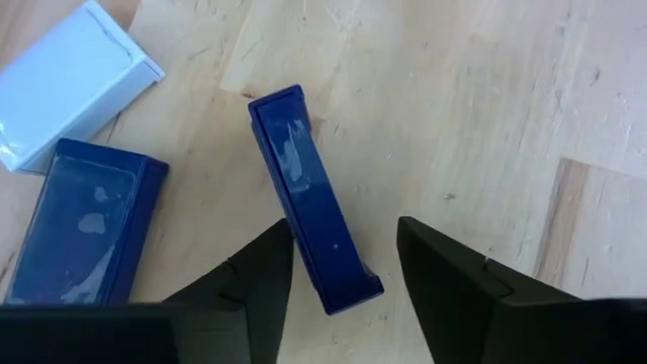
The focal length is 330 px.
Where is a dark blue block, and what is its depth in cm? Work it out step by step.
Pixel: (347, 284)
Edges: (269, 95), (355, 303)
Apparent span = √((355 − 269)² + (303 − 95)²) = 225 px
Actual span ≈ 6.9 cm
Depth = focal length × actual span / apparent span = 330 × 6.9 / 225 = 10.1 cm
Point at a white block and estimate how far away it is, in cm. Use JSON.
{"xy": [86, 70], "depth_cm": 11.8}
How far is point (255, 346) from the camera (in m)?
0.066
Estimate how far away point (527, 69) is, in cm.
12.5
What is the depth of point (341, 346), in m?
0.116
